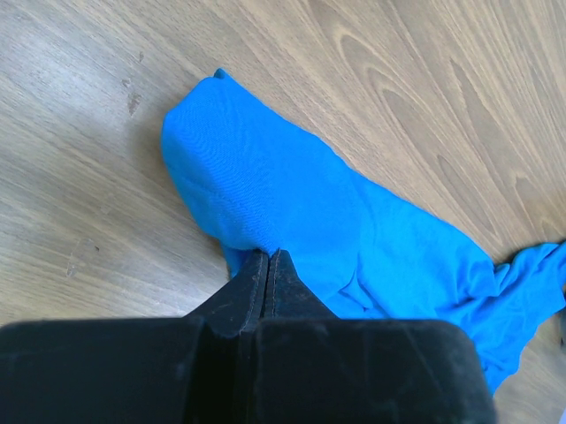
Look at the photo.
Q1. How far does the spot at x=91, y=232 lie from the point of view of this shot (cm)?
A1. Approximately 19.7 centimeters

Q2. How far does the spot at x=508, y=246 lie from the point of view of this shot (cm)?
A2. Approximately 43.9 centimeters

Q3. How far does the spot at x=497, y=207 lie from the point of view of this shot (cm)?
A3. Approximately 40.6 centimeters

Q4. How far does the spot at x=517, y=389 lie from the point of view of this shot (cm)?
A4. Approximately 54.6 centimeters

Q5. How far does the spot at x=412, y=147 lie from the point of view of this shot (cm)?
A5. Approximately 31.3 centimeters

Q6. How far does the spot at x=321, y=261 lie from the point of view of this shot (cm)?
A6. Approximately 24.5 centimeters

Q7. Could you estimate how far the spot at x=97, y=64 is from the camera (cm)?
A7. Approximately 18.2 centimeters

